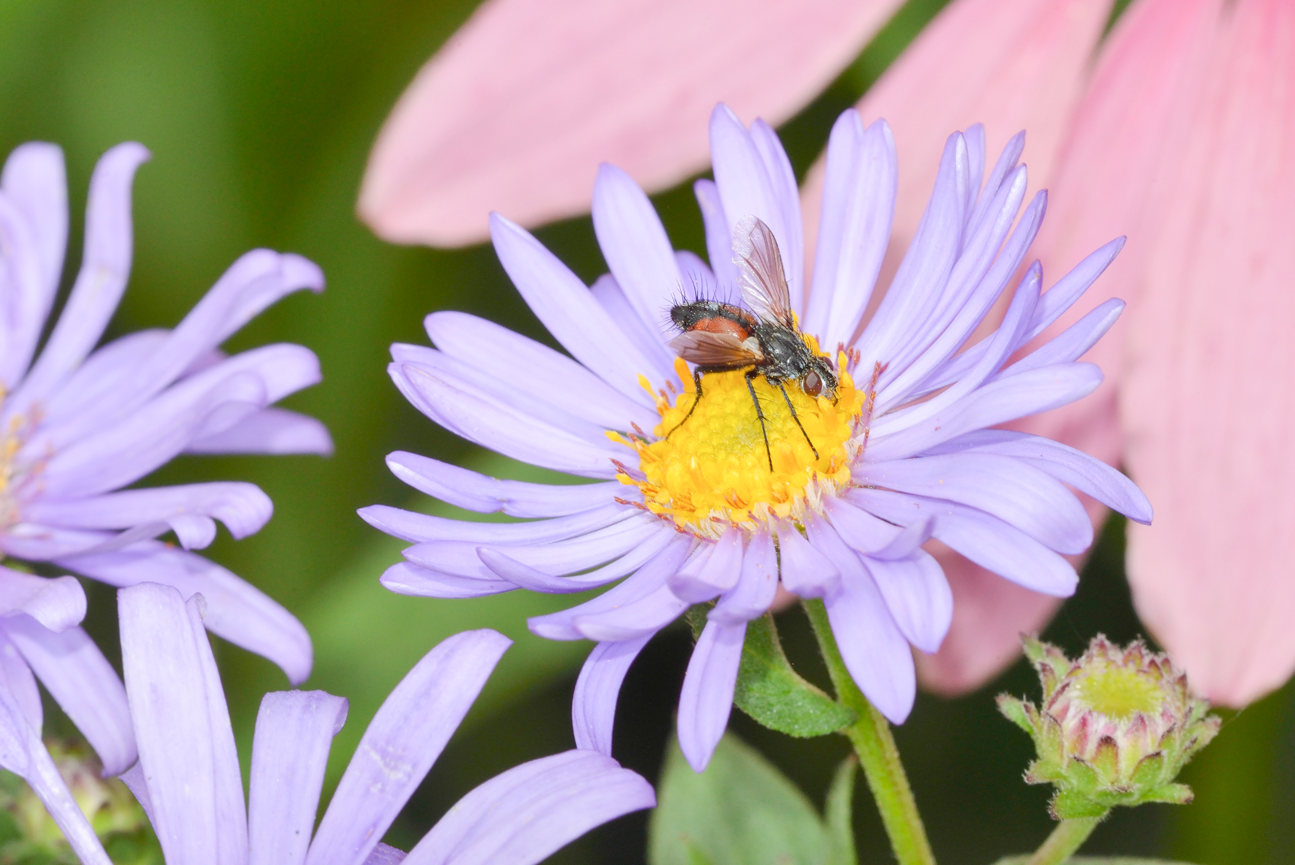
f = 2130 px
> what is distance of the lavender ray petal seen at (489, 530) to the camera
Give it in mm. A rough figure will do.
99 mm
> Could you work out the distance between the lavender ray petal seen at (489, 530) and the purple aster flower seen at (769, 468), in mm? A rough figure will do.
15 mm
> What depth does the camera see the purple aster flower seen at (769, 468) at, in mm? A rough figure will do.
105 mm
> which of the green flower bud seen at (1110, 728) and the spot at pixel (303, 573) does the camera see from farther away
the spot at pixel (303, 573)
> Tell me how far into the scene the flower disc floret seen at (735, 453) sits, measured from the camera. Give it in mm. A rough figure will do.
107 mm
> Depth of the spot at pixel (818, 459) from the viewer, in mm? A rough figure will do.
104 mm
